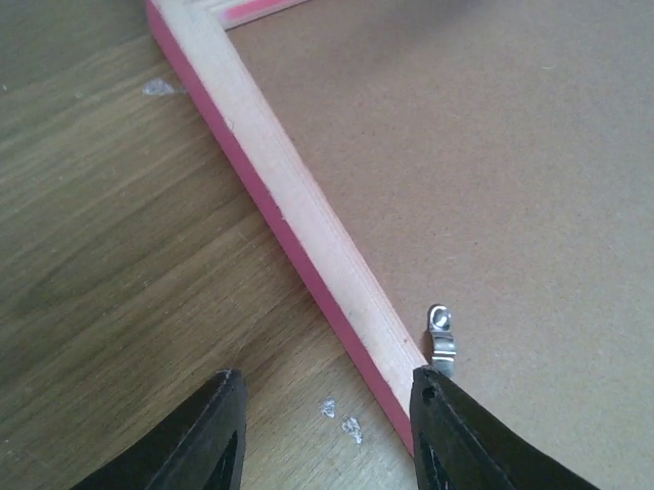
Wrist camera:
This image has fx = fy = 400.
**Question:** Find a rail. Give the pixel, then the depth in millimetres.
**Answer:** (295, 213), 114 mm

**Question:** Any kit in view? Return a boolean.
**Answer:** False

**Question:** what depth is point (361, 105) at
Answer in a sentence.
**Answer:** In this image, the depth of point (361, 105) is roughly 147 mm.

